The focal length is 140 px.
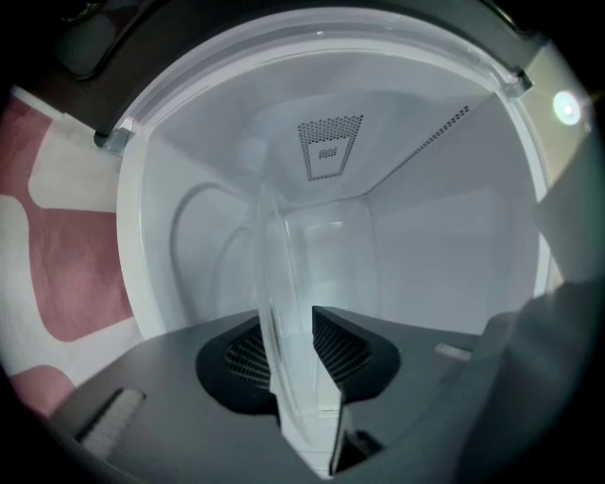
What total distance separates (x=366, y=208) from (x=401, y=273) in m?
0.134

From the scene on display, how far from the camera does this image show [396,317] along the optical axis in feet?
0.622

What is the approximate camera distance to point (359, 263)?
262 millimetres

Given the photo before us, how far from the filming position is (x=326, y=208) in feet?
0.858

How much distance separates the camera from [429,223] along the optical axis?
0.113m

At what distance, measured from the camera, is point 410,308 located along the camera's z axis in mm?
155

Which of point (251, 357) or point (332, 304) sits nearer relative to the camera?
point (251, 357)

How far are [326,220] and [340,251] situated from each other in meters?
0.066

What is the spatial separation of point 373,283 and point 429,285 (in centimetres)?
13.8

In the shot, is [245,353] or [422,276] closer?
[245,353]

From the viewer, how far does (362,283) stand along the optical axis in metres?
0.259

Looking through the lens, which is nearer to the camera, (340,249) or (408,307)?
(408,307)

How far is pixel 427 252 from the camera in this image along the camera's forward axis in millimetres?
121

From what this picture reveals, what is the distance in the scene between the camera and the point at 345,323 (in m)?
0.071

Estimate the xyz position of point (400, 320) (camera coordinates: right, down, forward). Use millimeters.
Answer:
(156, 126, 178)

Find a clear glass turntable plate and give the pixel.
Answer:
(272, 284)

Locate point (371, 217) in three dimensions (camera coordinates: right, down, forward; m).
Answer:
(0.134, -0.043, 0.253)

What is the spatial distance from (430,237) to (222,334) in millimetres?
188
